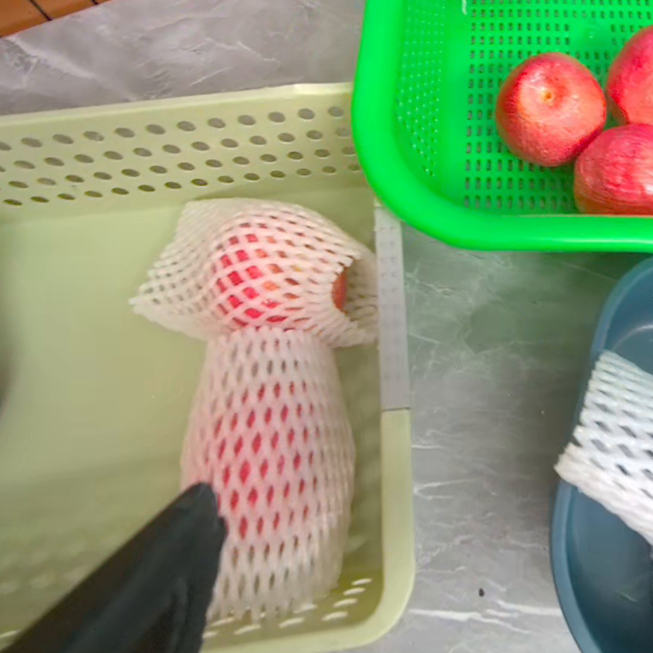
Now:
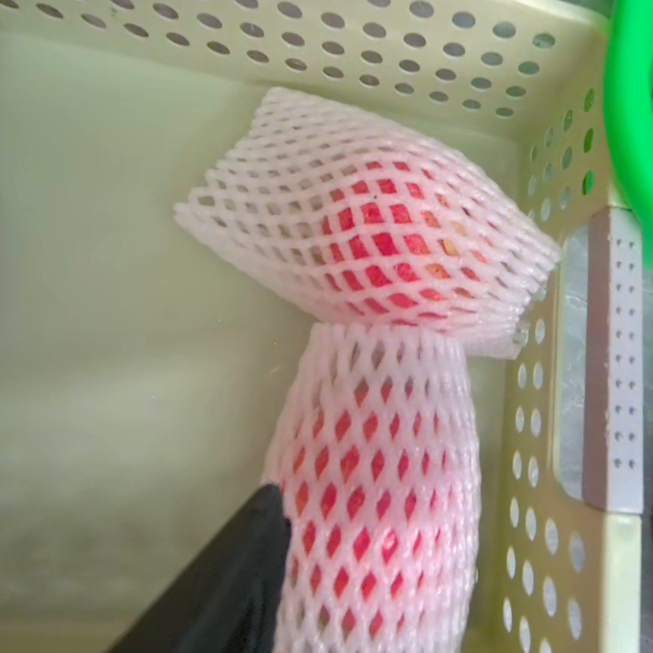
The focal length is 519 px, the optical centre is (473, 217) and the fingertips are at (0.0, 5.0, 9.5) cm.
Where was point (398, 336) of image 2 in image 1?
[248, 337]
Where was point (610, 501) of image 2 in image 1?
[382, 405]
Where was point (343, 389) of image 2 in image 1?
[216, 380]
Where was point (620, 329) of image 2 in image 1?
[385, 287]
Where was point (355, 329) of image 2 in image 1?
[221, 340]
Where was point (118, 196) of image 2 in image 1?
[99, 306]
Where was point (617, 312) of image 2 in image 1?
[383, 276]
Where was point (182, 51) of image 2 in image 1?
[126, 198]
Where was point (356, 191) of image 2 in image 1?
[217, 249]
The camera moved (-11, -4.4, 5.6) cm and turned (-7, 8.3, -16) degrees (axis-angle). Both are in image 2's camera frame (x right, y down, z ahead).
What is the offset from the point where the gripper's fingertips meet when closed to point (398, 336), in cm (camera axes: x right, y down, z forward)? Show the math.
Match in image 1: (248, 337)
Lens distortion: small
Without the rotation = (248, 337) rotated by (7, -8.3, 16) degrees = (139, 198)
Shift in x = 139 - 398 = -259 px
Pixels from centre = 139 - 473 = -334 px
Depth = (focal length * move right - pixels from centre * move ahead) / shift = (519 * (-11) - (-334) * 5.6) / (-259) = (-5709 - (-1870.4)) / (-259) = -3838.6 / (-259) = 14.8 cm
Right of the camera: about -2.1 cm
Down from the camera: about 3.2 cm
Offset = (right, down, depth) - fingertips = (-2.1, 3.2, 14.8) - (0.0, 5.0, 9.5) = (-2.1, -1.8, 5.3) cm
Between the fingers? no
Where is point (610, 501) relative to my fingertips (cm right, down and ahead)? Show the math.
Match in image 1: (382, 405)
Lens distortion: small
Without the rotation = (382, 405) rotated by (7, -8.3, 16) degrees = (266, 300)
Shift in x = 266 - 610 = -344 px
Pixels from centre = 266 - 473 = -207 px
Depth = (focal length * move right - pixels from centre * move ahead) / shift = (519 * (-11) - (-207) * 5.6) / (-344) = (-5709 - (-1159.2)) / (-344) = -4549.8 / (-344) = 13.2 cm
Right of the camera: about 3.5 cm
Down from the camera: about 6.8 cm
Offset = (right, down, depth) - fingertips = (3.5, 6.8, 13.2) - (0.0, 5.0, 9.5) = (3.5, 1.8, 3.7) cm
Between the fingers? no
